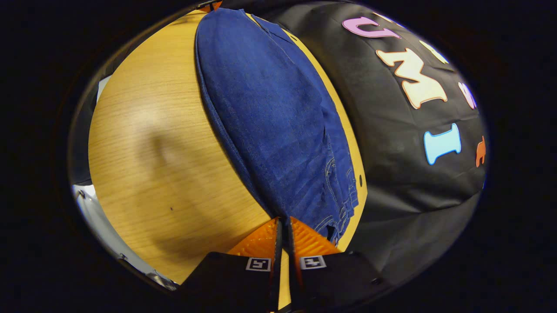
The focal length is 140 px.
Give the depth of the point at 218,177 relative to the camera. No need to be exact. ~108 millimeters
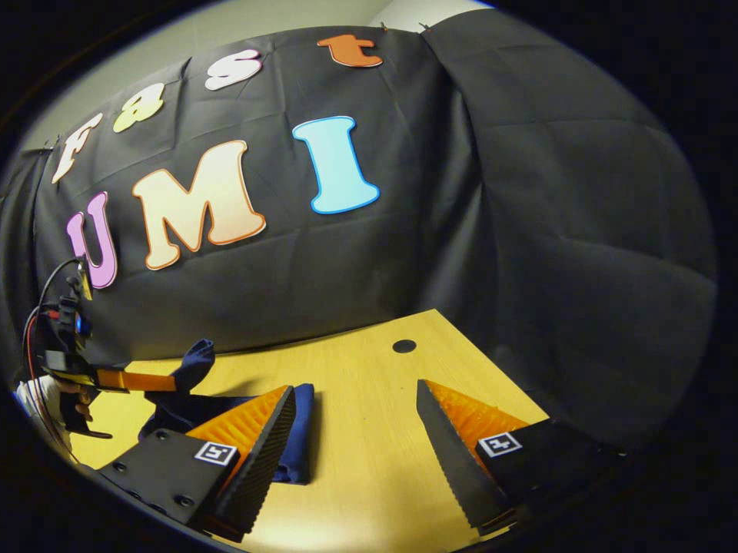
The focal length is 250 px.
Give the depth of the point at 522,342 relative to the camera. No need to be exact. ~695 millimeters
